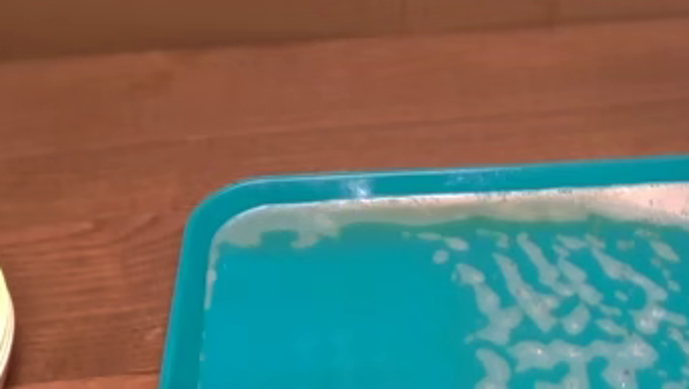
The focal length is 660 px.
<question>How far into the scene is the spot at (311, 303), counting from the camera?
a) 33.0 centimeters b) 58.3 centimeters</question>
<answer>a</answer>
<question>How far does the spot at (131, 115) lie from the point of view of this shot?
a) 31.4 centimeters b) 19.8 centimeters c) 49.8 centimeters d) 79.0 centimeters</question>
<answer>c</answer>
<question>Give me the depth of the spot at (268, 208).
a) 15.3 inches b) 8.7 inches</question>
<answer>a</answer>
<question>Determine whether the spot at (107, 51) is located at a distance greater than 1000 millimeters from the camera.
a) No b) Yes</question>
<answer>a</answer>
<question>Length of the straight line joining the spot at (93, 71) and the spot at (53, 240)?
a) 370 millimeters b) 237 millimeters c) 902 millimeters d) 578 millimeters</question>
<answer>b</answer>
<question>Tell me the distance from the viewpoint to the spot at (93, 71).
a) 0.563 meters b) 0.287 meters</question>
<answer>a</answer>
